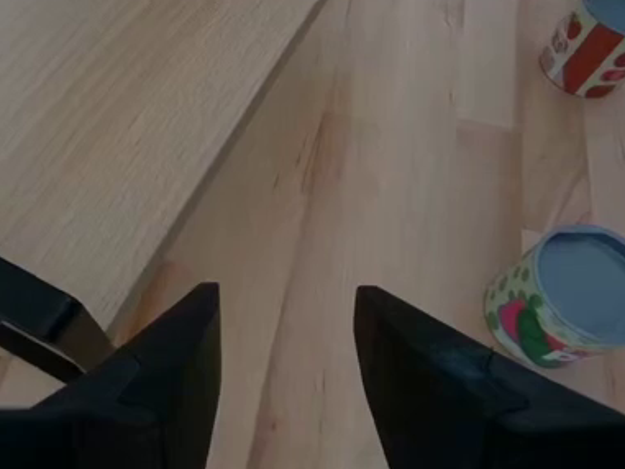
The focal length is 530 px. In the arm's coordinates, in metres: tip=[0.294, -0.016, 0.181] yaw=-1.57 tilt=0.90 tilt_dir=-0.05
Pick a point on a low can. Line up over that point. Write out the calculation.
Low can: pixel (624, 20)
Where the gripper would land: (251, 454)
Error right in the picture ≈ 0.248 m
Error up in the picture ≈ 0.259 m
Picture right, in the arm's axes = (cos(yaw), sin(yaw)) = (cos(-1.57), sin(-1.57)) = (0.001, -1.000)
Picture up, in the arm's axes = (-sin(yaw), cos(yaw)) = (1.000, 0.001)
Move = error right · picture right + error up · picture up = 0.248 · (0.001, -1.000) + 0.259 · (1.000, 0.001) = (0.259, -0.248) m
Target = tip + move = (0.294, -0.016) + (0.259, -0.248) = (0.553, -0.264) m
Distance to move = √(0.259² + (-0.248)²) = 0.359 m
Lined up before moving (within 0.02 m)? 0.359 ≥ 0.02, so no
